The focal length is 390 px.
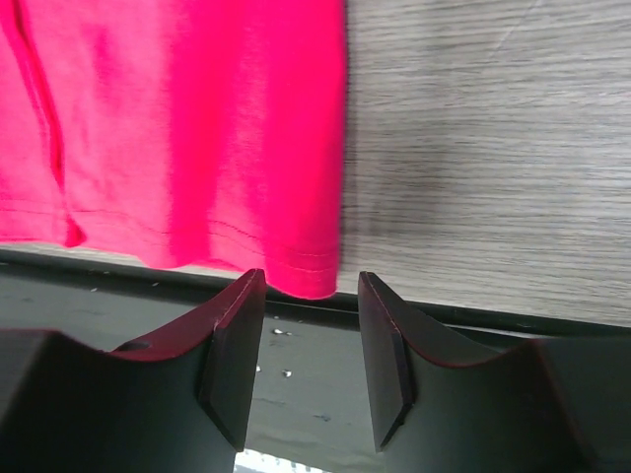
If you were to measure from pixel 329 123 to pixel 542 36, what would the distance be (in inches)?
2.72

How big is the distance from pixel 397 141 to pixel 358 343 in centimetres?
9.6

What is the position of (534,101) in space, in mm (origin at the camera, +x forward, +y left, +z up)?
(120, -68, 42)

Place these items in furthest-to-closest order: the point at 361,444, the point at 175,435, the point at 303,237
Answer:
the point at 361,444, the point at 303,237, the point at 175,435

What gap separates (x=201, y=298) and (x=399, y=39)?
0.154m

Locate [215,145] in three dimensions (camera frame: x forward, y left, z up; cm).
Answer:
(15.3, 4.0, 3.6)

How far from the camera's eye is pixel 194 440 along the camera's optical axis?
7.1 cm

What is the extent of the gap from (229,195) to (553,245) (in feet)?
0.408

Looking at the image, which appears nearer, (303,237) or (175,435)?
(175,435)

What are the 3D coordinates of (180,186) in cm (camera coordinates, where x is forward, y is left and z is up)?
(15.7, 5.5, 2.0)

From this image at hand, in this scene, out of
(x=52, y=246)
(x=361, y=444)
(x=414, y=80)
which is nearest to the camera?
(x=414, y=80)

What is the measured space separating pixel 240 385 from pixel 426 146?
0.099 m

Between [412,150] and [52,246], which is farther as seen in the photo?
[52,246]

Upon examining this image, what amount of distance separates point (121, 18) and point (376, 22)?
9.2cm

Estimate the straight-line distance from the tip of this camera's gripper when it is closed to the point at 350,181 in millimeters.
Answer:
42

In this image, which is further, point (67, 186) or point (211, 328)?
point (67, 186)

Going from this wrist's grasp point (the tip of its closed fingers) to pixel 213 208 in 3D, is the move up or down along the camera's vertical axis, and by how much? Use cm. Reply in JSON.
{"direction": "up", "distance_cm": 3.0}

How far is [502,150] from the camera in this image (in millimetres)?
128

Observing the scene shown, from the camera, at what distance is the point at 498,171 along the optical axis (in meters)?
0.132

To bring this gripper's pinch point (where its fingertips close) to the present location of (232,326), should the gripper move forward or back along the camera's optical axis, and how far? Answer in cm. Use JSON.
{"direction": "back", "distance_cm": 5.8}

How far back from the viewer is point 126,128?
0.153m

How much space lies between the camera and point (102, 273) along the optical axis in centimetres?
23.1

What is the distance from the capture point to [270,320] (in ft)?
0.643

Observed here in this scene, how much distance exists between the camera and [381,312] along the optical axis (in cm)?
10.1

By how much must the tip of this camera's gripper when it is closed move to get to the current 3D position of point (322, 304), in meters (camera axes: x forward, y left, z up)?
(0.036, -0.006, -0.015)

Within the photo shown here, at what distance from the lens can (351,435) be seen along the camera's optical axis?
0.687 feet

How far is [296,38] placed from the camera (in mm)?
129
